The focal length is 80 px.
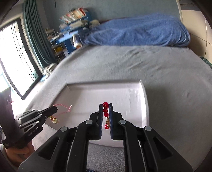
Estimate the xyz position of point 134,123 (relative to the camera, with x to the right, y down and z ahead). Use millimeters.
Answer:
(71, 87, 171)

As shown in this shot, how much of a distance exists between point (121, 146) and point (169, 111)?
0.154 m

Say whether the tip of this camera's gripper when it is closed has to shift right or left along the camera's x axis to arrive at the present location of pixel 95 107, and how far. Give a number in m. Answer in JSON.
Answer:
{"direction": "left", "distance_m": 0.028}

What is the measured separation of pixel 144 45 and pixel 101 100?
666 mm

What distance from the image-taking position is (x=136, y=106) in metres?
0.204

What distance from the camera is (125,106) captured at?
0.213 meters

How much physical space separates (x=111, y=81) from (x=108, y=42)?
2.309 feet

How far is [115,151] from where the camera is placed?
133 millimetres

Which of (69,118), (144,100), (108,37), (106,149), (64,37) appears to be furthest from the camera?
(64,37)

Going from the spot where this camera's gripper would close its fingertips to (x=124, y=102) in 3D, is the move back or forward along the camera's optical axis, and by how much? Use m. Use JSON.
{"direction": "forward", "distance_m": 0.095}

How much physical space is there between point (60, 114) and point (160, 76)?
0.408m

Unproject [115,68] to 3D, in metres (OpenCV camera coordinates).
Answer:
(0.052, -0.086, 0.385)

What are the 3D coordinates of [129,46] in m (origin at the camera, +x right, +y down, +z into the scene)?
(0.235, -0.391, 0.689)

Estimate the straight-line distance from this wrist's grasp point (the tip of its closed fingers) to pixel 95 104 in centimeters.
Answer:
12.3

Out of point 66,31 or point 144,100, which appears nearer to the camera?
point 144,100

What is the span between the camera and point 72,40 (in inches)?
65.43

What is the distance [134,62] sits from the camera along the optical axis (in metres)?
0.390

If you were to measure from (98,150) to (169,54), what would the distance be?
64.0 centimetres

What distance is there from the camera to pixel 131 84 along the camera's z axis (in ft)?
0.804

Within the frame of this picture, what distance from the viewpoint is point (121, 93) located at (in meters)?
0.251

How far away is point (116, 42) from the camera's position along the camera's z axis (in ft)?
2.461

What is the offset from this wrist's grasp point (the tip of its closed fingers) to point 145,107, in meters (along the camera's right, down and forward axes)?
(0.090, 0.011, 0.034)

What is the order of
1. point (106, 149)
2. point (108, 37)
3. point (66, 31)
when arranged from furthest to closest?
point (66, 31) > point (108, 37) > point (106, 149)

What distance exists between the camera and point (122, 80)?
248mm

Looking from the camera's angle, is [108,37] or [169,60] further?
[108,37]

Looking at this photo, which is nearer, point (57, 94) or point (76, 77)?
point (57, 94)

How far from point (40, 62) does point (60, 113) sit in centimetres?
185.1
